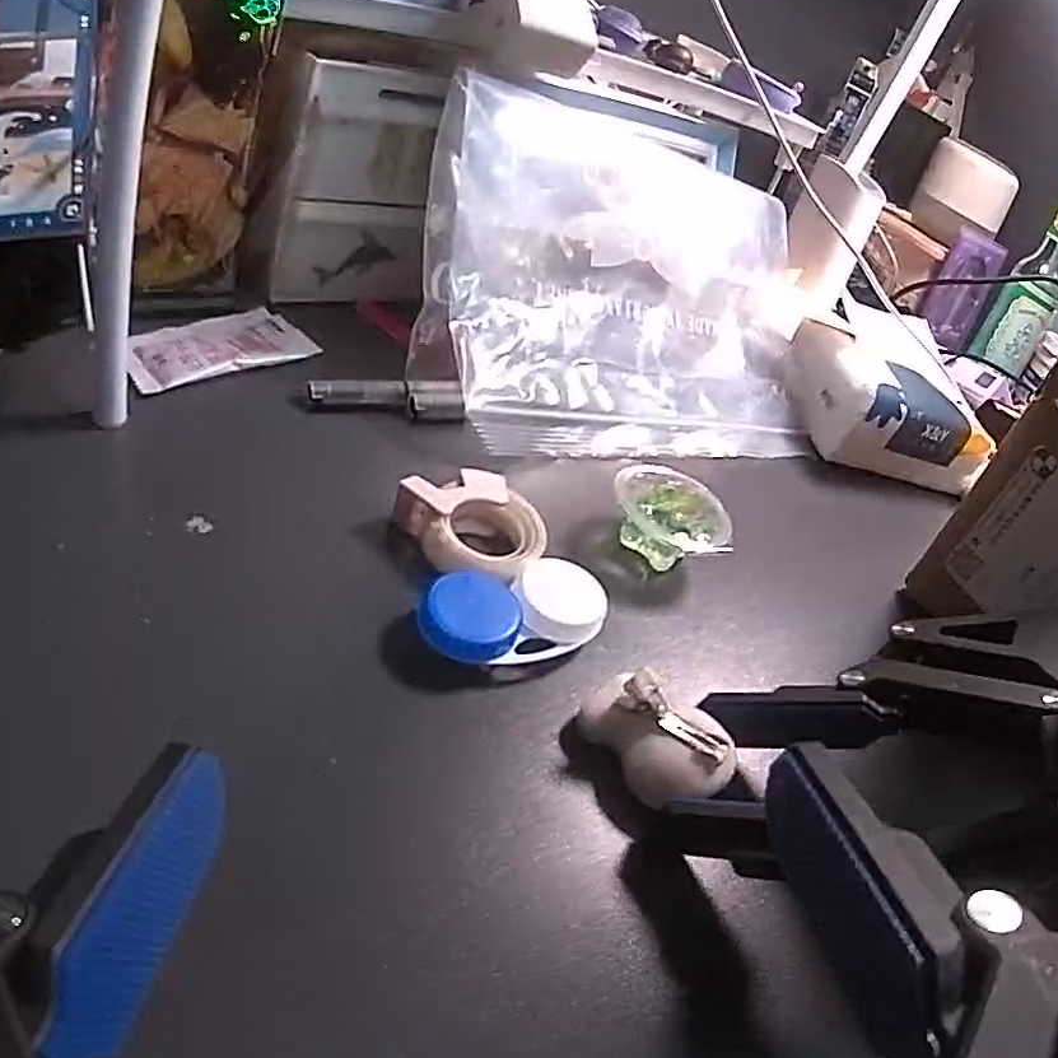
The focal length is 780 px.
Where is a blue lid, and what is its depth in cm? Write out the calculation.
Position in the image: (467, 616)
Endpoints: (424, 594), (515, 640)
Apparent size = sqrt((515 - 424)**2 + (640 - 594)**2) = 102 px
Physical size ~ 3.0 cm
Distance from the camera = focal length * physical size / apparent size = 780 * 3.0 / 102 = 22.9 cm
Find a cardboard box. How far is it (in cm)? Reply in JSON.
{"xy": [1011, 553], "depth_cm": 28.1}
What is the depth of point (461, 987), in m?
0.158
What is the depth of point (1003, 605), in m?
0.287
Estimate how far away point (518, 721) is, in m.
0.221
